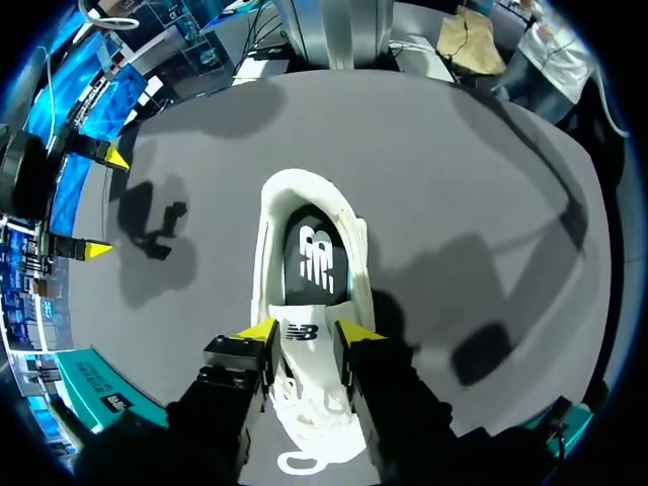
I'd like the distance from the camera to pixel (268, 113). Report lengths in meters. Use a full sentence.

Pixel (268, 113) lies at roughly 0.275 m from the camera.

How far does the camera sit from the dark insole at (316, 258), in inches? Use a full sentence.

The estimated depth of the dark insole at (316, 258) from the camera is 7.4 in.

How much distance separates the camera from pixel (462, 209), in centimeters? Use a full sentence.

Pixel (462, 209) sits 21.1 cm from the camera.

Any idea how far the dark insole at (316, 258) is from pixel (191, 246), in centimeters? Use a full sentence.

The distance of the dark insole at (316, 258) from pixel (191, 246) is about 18.1 cm.

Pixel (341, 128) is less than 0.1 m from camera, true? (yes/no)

No.

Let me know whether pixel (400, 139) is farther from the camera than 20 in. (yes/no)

No.

